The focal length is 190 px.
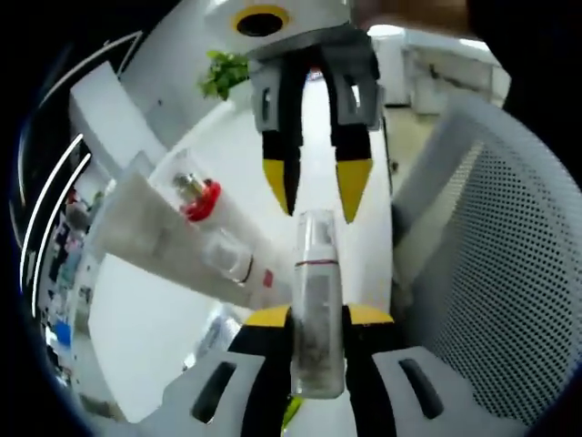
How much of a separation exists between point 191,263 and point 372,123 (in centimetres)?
15.5

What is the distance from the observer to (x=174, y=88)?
1640 mm

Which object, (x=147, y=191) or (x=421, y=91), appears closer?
(x=147, y=191)

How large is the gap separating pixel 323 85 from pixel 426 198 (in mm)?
694

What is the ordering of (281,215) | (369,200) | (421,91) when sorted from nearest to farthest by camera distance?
(369,200)
(281,215)
(421,91)

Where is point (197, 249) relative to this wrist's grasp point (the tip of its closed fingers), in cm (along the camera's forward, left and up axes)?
(0.7, 8.4, 3.1)

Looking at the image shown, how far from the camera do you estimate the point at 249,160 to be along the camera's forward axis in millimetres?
408

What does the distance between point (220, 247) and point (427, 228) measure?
0.645 ft

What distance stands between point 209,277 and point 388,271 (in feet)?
0.561

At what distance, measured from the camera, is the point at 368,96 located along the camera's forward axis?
0.091 m

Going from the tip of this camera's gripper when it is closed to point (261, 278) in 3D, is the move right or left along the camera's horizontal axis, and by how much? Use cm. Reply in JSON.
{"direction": "left", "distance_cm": 3.8}

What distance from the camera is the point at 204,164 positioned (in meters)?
0.507

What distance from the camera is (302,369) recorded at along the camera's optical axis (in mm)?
81

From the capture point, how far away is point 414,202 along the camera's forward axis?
0.197m

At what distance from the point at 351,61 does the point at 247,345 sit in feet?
0.511

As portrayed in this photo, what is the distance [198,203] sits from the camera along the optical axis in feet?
0.438

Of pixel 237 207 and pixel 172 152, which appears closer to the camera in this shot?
pixel 237 207

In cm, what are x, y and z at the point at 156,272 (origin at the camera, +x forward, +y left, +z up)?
(9.9, 10.4, -3.3)

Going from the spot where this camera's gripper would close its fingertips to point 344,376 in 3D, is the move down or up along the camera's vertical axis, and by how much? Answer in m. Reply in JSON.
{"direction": "down", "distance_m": 0.030}

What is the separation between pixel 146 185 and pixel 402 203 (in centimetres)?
25.5

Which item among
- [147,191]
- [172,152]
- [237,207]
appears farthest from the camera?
[172,152]

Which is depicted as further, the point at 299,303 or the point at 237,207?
the point at 237,207

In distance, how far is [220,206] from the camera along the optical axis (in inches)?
5.80

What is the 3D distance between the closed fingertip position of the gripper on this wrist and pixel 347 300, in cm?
7.7

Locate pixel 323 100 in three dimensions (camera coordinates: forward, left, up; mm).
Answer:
(507, -43, 380)

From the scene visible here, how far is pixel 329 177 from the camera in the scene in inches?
11.50

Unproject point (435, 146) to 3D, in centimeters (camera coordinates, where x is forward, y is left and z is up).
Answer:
(15.0, -12.5, 7.7)
